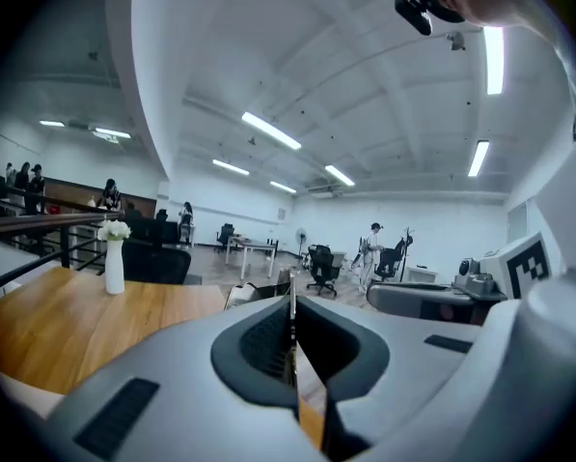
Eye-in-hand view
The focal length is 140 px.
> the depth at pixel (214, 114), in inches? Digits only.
100.1
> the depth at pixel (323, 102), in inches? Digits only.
92.9
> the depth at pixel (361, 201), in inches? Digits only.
196.3
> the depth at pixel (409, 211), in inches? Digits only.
148.0
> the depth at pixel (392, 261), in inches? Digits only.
130.9
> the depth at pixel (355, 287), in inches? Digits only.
131.9
